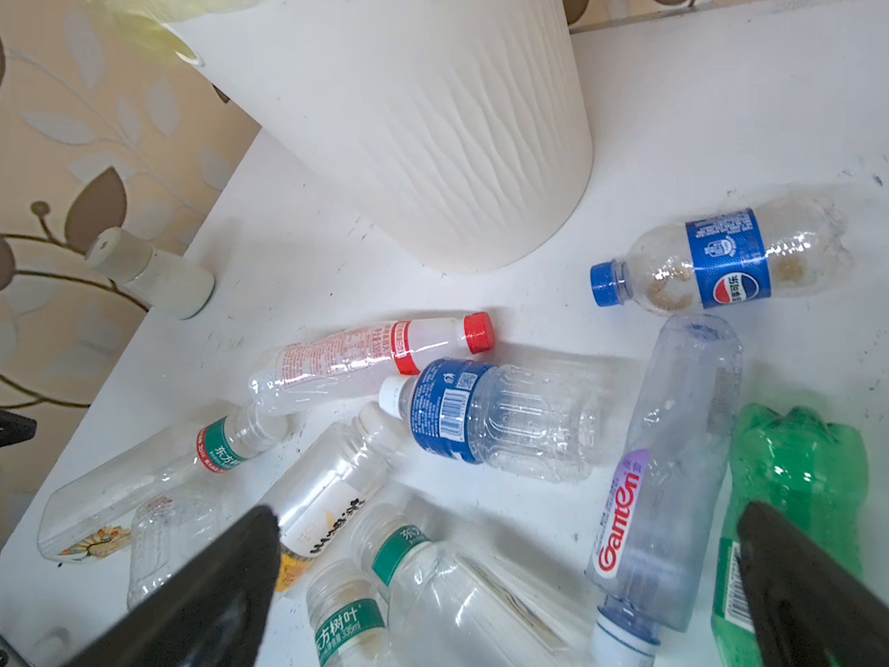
(1) If the gripper must move toward the green bottle at pixel x=798, y=458, should it shift right or left in the camera image?
Solution: right
(2) If the camera pans left, will the blue-capped Pepsi bottle at pixel x=770, y=250 drift toward the middle of the frame?
Solution: no
(3) If the picture loses rows of pixels from its bottom, does the green bottle at pixel x=798, y=458 outlast the blue-capped Pepsi bottle at pixel x=770, y=250?
Solution: no
